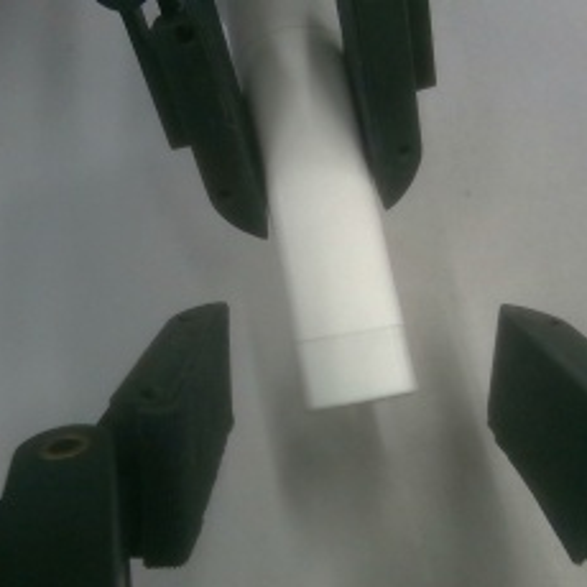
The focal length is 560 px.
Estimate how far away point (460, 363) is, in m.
0.128
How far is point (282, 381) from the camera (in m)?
0.130
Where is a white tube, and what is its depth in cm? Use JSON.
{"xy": [327, 236], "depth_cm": 9.6}
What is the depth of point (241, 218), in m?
0.101
